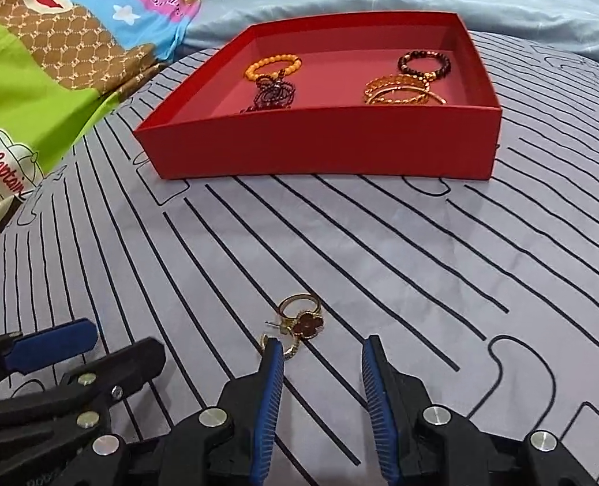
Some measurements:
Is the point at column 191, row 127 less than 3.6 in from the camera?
nope
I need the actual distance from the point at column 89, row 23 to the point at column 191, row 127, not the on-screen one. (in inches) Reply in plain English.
~19.8 in
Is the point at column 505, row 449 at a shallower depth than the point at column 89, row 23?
yep
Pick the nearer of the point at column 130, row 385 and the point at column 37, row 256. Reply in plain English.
Going with the point at column 130, row 385.
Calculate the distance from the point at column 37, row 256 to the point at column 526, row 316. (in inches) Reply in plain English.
14.1 in
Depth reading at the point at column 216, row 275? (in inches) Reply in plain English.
7.7 in or so.
